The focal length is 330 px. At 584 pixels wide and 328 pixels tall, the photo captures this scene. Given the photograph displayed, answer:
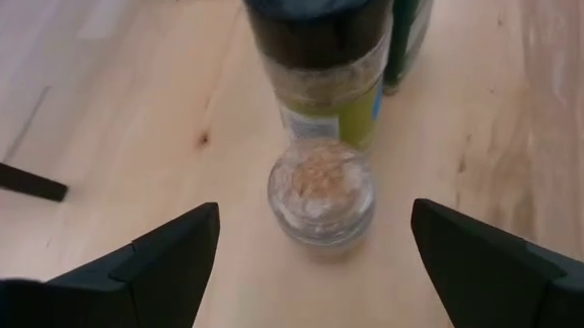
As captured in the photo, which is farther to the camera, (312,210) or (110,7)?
(110,7)

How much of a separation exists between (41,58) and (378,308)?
297 mm

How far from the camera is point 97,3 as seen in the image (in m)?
0.269

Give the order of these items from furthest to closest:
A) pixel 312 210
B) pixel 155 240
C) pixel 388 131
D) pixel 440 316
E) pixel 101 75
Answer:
pixel 101 75 > pixel 388 131 > pixel 440 316 > pixel 312 210 > pixel 155 240

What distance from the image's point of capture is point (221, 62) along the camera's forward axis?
0.219 metres

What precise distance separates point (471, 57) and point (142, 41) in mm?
223

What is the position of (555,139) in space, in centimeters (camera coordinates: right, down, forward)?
(13.0, -1.2, 16.3)

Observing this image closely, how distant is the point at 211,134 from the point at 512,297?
167mm

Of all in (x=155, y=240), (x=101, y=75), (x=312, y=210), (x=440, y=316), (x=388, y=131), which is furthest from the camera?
(x=101, y=75)

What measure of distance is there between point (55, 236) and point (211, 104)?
0.118m

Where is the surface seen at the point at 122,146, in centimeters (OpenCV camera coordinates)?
(-10.7, -1.1, 20.4)

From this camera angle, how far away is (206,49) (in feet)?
0.743

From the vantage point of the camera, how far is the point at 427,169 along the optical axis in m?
0.167

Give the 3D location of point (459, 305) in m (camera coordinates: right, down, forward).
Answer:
(0.042, 0.036, 0.083)

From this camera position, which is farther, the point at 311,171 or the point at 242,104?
the point at 242,104

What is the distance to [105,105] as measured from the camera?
0.220 m

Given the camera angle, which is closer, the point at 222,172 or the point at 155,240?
the point at 155,240

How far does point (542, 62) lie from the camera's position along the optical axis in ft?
0.593

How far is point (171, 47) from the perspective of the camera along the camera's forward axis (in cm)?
23.3

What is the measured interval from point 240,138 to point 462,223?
13.3 cm

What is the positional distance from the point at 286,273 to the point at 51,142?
18.1 centimetres

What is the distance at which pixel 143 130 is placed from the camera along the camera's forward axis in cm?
20.6

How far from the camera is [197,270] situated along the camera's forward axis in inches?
3.49
